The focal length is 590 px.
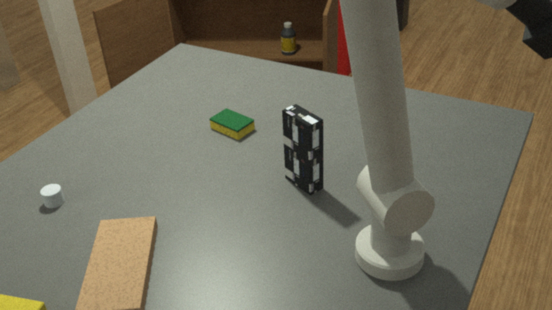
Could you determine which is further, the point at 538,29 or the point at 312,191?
the point at 312,191

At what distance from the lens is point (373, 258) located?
3.346 feet

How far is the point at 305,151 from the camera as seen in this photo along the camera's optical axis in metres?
1.170

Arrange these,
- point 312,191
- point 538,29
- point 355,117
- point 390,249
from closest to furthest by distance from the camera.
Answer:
point 538,29
point 390,249
point 312,191
point 355,117

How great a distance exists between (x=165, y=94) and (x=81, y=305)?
0.760 metres

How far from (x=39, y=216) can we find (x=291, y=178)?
1.736ft

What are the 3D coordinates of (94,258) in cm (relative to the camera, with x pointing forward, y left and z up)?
(106.5, 32.8, -18.7)

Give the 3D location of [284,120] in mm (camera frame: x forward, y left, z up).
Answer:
(1185, -17, 70)

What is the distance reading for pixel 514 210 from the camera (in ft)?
8.199

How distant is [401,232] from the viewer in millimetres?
966

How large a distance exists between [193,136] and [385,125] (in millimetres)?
681

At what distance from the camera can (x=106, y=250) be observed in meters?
1.080

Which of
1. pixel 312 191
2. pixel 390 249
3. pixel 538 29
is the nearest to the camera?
pixel 538 29

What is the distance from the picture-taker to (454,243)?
109.0cm

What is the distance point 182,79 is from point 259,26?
2.895 feet

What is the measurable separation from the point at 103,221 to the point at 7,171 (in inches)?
13.99

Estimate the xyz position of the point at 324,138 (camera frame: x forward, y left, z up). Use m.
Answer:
(1.395, -0.115, 0.039)

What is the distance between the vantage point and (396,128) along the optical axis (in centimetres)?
85.8

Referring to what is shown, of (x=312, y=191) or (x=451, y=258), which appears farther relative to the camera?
(x=312, y=191)

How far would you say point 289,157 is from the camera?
1227mm

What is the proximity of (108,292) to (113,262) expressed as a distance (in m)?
0.070

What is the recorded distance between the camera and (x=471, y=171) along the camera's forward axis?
4.142 ft
